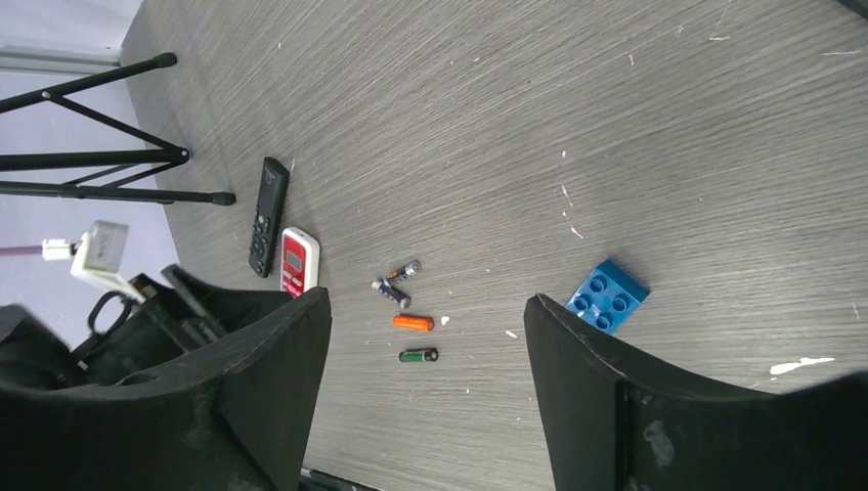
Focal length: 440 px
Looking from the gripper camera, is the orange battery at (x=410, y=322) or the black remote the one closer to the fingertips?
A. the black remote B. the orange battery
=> B
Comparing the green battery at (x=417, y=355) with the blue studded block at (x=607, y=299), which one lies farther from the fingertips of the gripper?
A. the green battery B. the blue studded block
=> A
